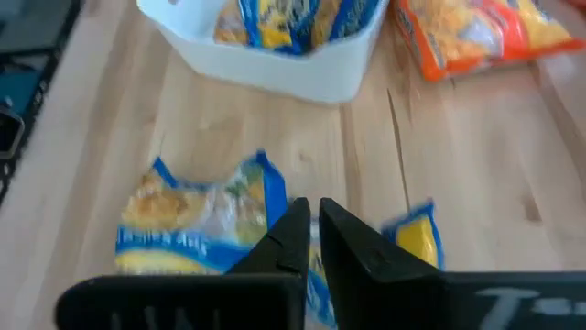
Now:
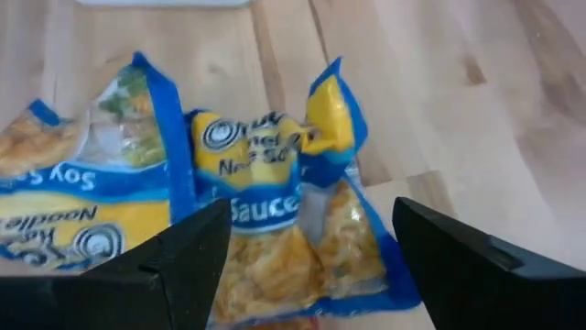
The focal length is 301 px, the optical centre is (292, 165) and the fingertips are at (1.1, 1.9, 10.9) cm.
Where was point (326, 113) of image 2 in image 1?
[418, 247]
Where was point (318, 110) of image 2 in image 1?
[410, 242]
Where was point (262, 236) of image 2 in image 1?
out of view
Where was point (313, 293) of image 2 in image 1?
out of view
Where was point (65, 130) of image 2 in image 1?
[184, 195]
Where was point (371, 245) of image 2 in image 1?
out of view
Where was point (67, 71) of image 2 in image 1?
[175, 127]
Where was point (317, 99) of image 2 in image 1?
[410, 231]
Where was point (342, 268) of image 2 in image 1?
out of view
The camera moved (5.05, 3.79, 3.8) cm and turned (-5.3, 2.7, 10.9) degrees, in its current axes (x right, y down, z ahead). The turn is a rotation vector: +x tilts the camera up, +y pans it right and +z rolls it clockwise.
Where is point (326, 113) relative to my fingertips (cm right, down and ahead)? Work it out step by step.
Same point in image 1: (418, 247)
Lens distortion: small
Without the rotation = (418, 247) rotated by (5.3, -2.7, -10.9) degrees = (410, 194)
Disparity in x = 410 − 326 = 84 px
Pixels from centre = 410 − 292 = 118 px
Depth = (focal length × move right − pixels from centre × move ahead) ÷ disparity = (301 × 5.05 − 118 × 3.8) ÷ 84 = (1520.05 − 448.4) ÷ 84 = 1071.65 ÷ 84 = 12.8 cm
Right of the camera = (x − centre x) × depth ÷ focal length = (326 − 292) × 12.8 ÷ 301 = 1.4 cm
Down from the camera = (y − centre y) × depth ÷ focal length = (113 − 165) × 12.8 ÷ 301 = -2.2 cm
Offset = (right, down, depth) − fingertips = (1.4, -2.2, 12.8) − (1.1, 1.9, 10.9) = (0.3, -4.1, 1.9) cm
Between the fingers? no
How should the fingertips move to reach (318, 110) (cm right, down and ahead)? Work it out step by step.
Same point in image 1: (410, 242)
Lens distortion: small
Without the rotation = (410, 242) rotated by (5.3, -2.7, -10.9) degrees = (402, 191)
Disparity in x = 402 − 318 = 84 px
Pixels from centre = 402 − 292 = 110 px
Depth = (focal length × move right − pixels from centre × move ahead) ÷ disparity = (301 × 5.05 − 110 × 3.8) ÷ 84 = (1520.05 − 418) ÷ 84 = 1102.05 ÷ 84 = 13.1 cm
Right of the camera = (x − centre x) × depth ÷ focal length = (318 − 292) × 13.1 ÷ 301 = 1.1 cm
Down from the camera = (y − centre y) × depth ÷ focal length = (110 − 165) × 13.1 ÷ 301 = -2.4 cm
Offset = (right, down, depth) − fingertips = (1.1, -2.4, 13.1) − (1.1, 1.9, 10.9) = (0.0, -4.3, 2.2) cm
Between the fingers? no
